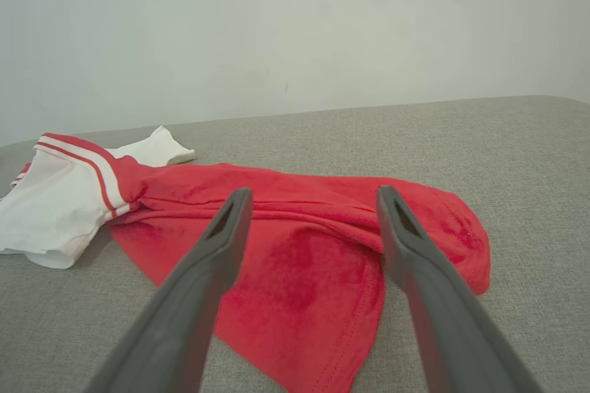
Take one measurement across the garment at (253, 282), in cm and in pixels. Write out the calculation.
True size ≈ 12.5 cm
Edges: (244, 357), (268, 170)
Apparent size = √((268 - 244)² + (357 - 170)²) = 189 px
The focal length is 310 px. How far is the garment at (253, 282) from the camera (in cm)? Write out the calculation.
Distance from the camera = focal length · true size / apparent size = 310 · 12.5 / 189 = 20.5 cm
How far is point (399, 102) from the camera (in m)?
0.630
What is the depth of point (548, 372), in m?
0.158
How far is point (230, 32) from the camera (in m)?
0.586
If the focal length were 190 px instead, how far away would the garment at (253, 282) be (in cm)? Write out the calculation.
Distance from the camera = focal length · true size / apparent size = 190 · 12.5 / 189 = 12.6 cm
